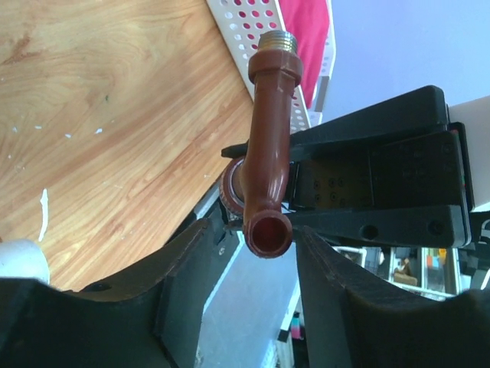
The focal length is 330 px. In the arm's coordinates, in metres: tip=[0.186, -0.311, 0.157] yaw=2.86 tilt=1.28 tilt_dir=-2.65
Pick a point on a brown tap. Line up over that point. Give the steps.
Brown tap: at (256, 172)
Where the gripper would land: (35, 199)
Gap right in the image ≈ 0.001 m
Gap up in the image ≈ 0.025 m
Image right, in the arm's axes = (cos(yaw), sin(yaw)) = (cos(2.86), sin(2.86)) = (-0.961, 0.278)
Image up, in the arm's axes = (-sin(yaw), cos(yaw)) = (-0.278, -0.961)
Move = gap right × image right + gap up × image up = 0.001 × (-0.961, 0.278) + 0.025 × (-0.278, -0.961) = (-0.008, -0.024) m
Target = tip + move = (0.186, -0.311) + (-0.008, -0.024) = (0.178, -0.335) m
Length of the move = √((-0.008)² + (-0.024)²) = 0.025 m
Lined up before moving (within 0.02 m)? 0.025 ≥ 0.02, so no
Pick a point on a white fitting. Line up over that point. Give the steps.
White fitting: at (13, 258)
Where the gripper would land: (35, 199)
Gap right in the image ≈ -0.033 m
Gap up in the image ≈ -0.023 m
Image right, in the arm's axes = (cos(yaw), sin(yaw)) = (cos(2.86), sin(2.86)) = (-0.961, 0.278)
Image up, in the arm's axes = (-sin(yaw), cos(yaw)) = (-0.278, -0.961)
Move = gap right × image right + gap up × image up = -0.033 × (-0.961, 0.278) + (-0.023) × (-0.278, -0.961) = (0.038, 0.013) m
Target = tip + move = (0.186, -0.311) + (0.038, 0.013) = (0.224, -0.298) m
Length of the move = √(0.038² + 0.013²) = 0.040 m
Lined up before moving (within 0.02 m)? 0.040 ≥ 0.02, so no
